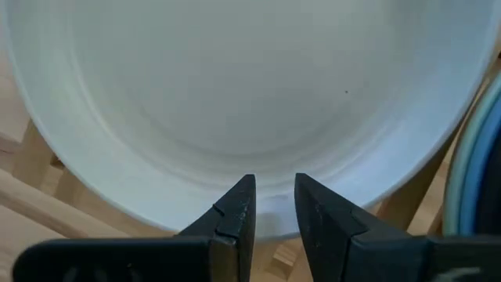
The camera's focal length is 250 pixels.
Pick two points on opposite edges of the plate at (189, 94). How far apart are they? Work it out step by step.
Actual size ≈ 17.4 cm
Edges: (33, 119), (459, 119)
Size in the image = 459 − 33 = 426 px
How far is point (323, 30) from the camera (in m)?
0.121
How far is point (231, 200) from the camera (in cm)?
7.8
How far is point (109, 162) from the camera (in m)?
0.116
